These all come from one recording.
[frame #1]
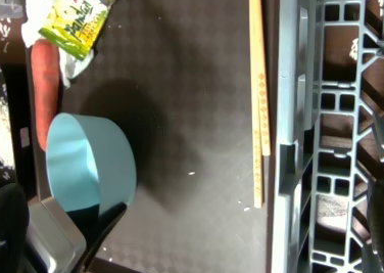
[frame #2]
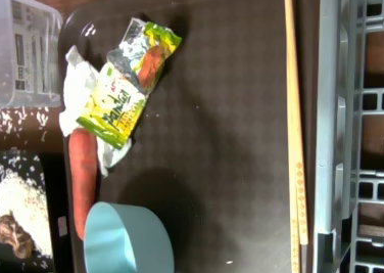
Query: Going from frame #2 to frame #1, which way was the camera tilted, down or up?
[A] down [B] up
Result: [A] down
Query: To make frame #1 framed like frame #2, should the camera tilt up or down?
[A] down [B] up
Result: [B] up
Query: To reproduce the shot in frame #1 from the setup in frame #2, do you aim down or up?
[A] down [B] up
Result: [A] down
